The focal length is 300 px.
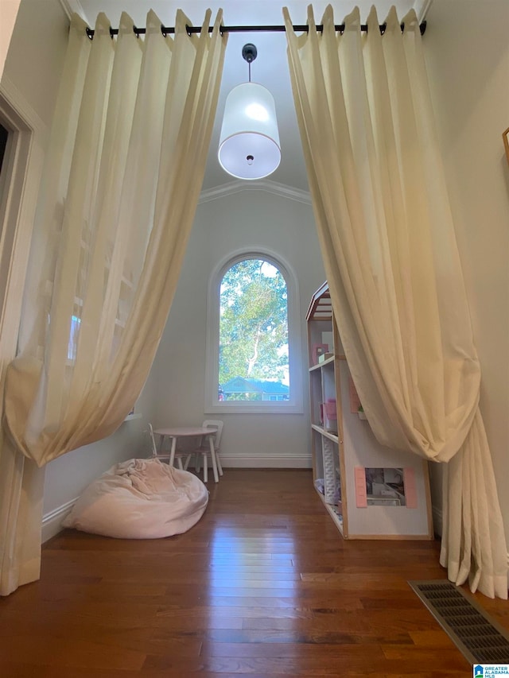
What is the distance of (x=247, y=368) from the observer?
3.53 meters

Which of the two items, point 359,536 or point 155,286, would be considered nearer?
point 155,286

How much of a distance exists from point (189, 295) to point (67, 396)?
2543 mm

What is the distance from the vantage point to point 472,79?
133 cm

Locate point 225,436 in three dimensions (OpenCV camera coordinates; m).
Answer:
(-0.32, 1.09, 3.30)

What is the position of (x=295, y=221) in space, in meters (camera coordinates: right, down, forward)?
(0.52, -1.51, 3.79)

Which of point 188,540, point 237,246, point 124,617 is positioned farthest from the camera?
point 237,246

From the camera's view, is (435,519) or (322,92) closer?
(322,92)

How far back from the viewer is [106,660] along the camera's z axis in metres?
0.88

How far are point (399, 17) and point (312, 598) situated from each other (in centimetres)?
317

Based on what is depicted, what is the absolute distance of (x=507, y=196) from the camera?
116 centimetres

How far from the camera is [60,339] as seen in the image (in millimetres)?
1244

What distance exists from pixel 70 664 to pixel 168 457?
189 centimetres

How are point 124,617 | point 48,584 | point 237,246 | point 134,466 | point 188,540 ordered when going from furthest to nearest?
point 237,246, point 134,466, point 188,540, point 48,584, point 124,617

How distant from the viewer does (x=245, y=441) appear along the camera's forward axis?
329 centimetres

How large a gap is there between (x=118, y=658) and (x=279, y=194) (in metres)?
4.18

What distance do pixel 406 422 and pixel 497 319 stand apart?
565mm

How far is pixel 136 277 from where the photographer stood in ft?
4.51

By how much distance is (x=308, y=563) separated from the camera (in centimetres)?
138

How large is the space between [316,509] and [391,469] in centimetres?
63

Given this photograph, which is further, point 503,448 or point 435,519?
point 435,519

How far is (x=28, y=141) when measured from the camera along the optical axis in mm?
1383

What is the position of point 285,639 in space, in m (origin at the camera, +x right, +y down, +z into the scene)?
(0.10, 0.97, 0.95)
